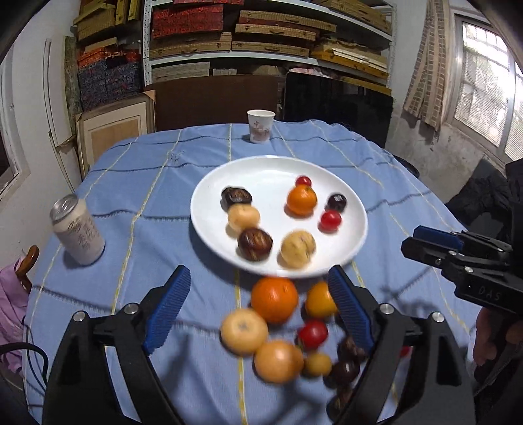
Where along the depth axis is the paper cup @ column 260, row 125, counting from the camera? It's roughly 0.48 m from the lens.
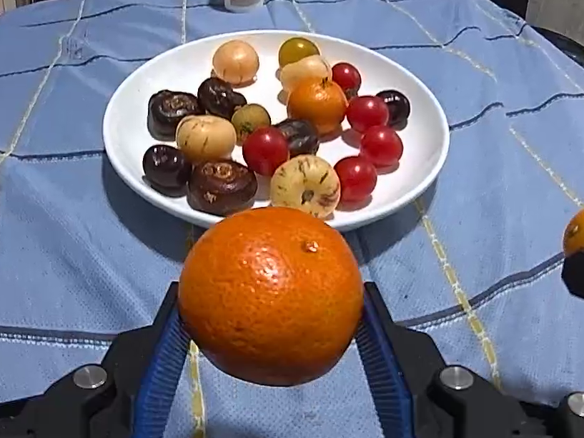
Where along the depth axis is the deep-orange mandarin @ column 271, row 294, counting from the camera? It's roughly 0.09 m from the lens.
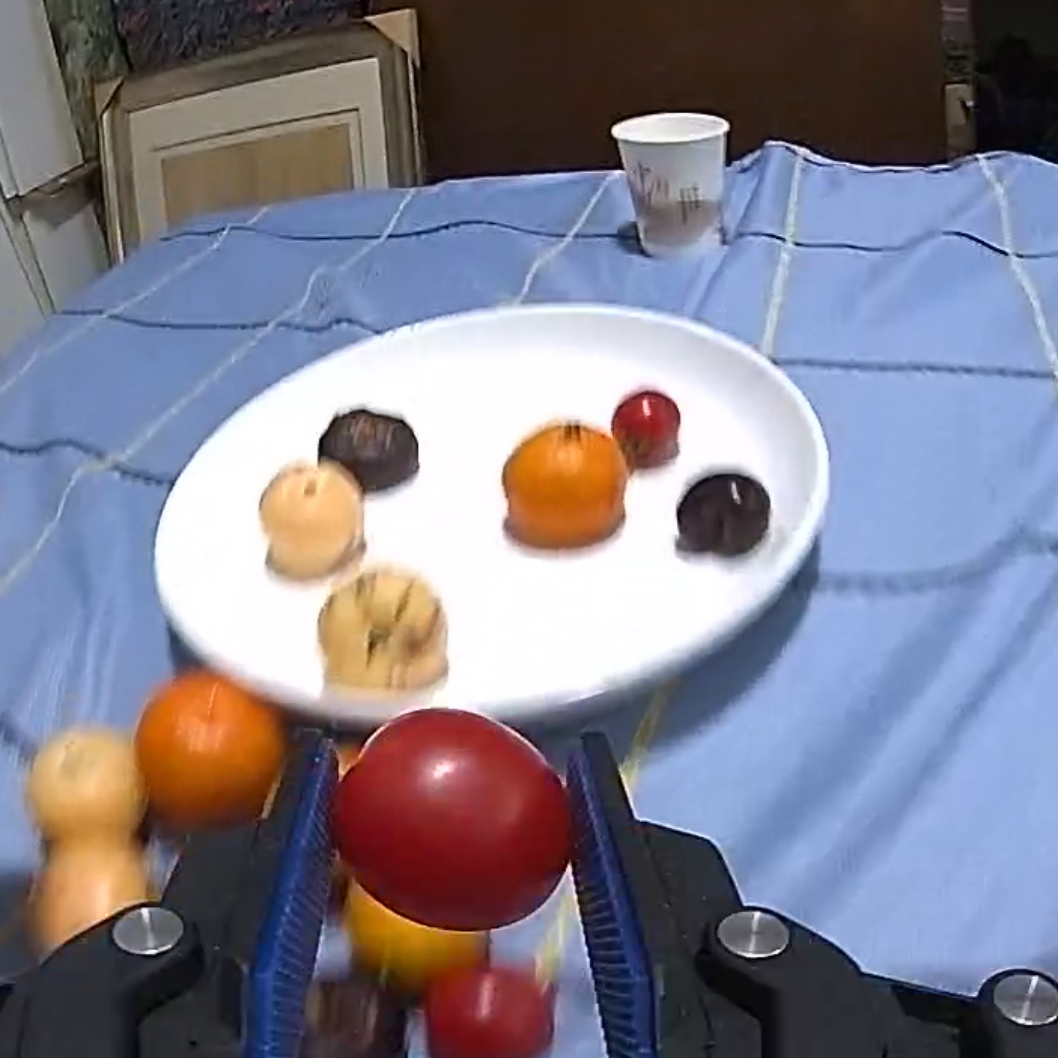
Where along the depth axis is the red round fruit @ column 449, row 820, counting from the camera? It's roughly 0.11 m from the lens.
